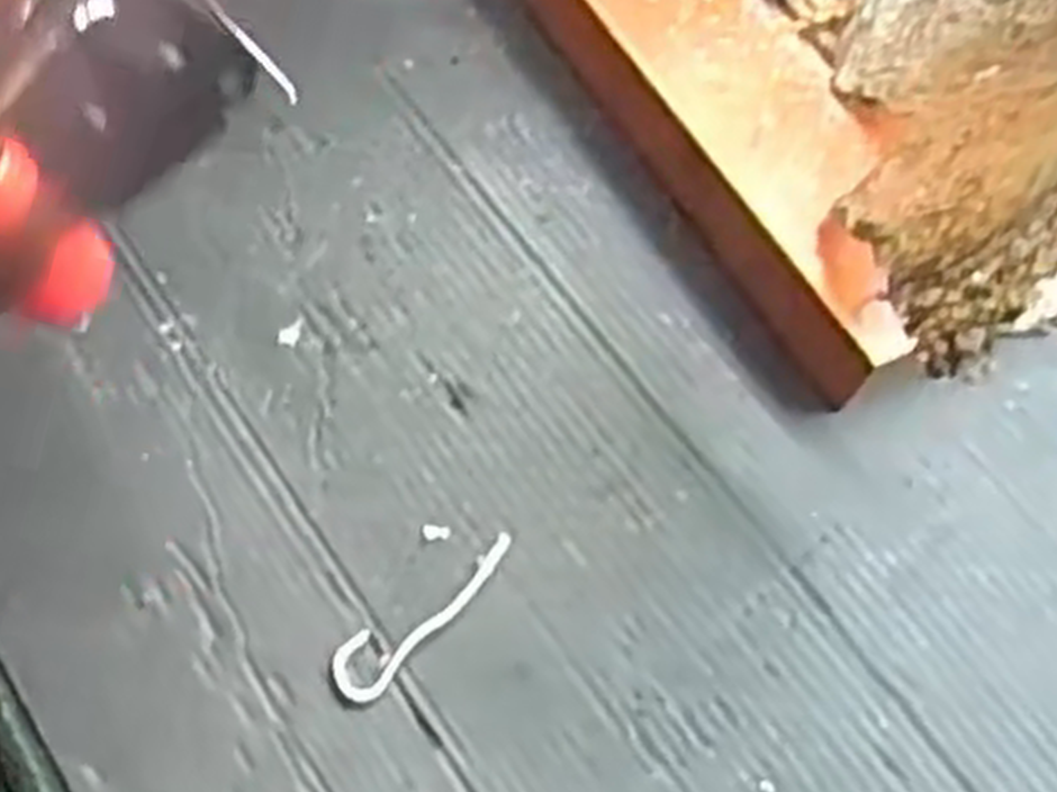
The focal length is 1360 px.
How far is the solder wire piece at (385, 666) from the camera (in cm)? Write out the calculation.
Edge pixels: (334, 698), (502, 530)
Actual span ≈ 4.8 cm
Span in pixels = √((502 − 334)² + (698 − 530)²) = 238 px
Depth = focal length × actual span / span in pixels = 1360 × 4.8 / 238 = 27.4 cm
